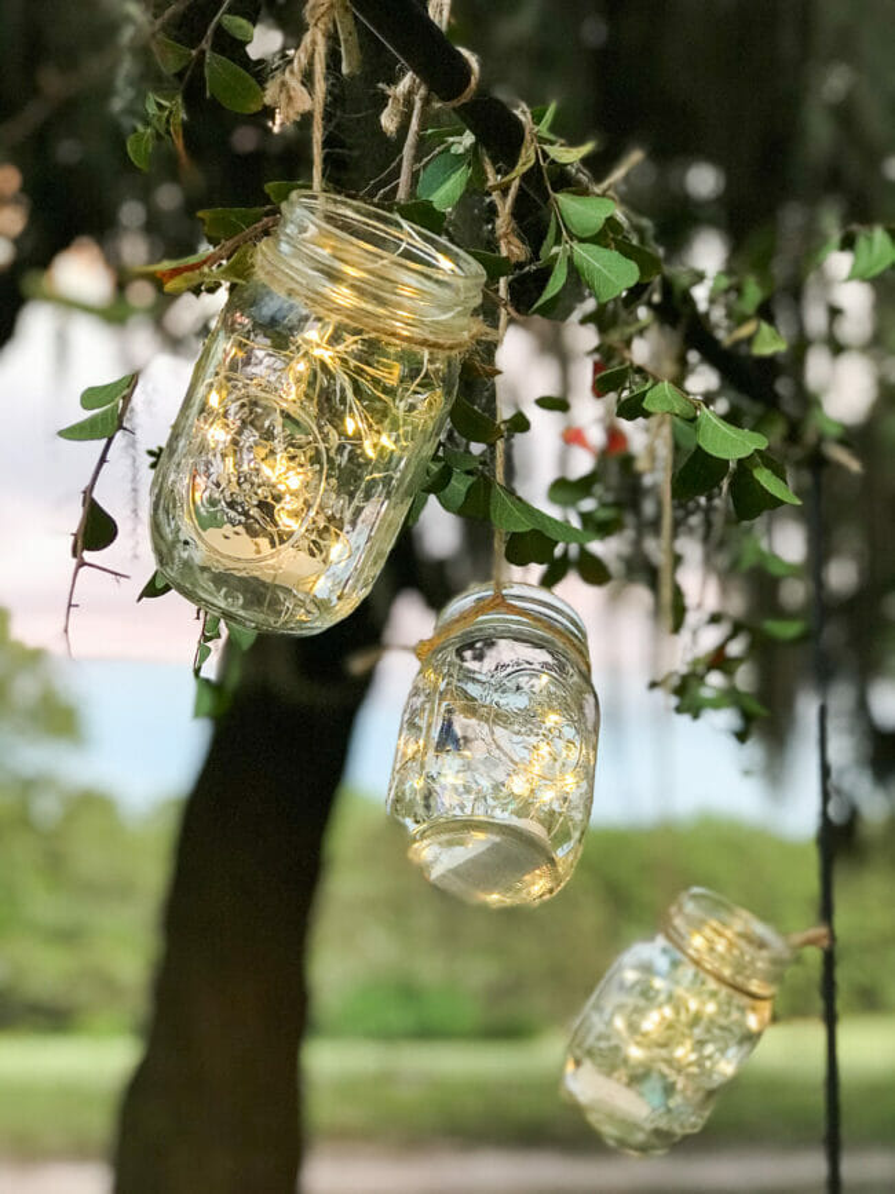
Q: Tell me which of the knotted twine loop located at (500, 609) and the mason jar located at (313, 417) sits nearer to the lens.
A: The mason jar is in front.
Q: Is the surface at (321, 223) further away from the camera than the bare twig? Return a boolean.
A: False
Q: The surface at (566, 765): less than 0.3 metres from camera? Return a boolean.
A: False
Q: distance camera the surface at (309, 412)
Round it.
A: Close to 0.61 metres.
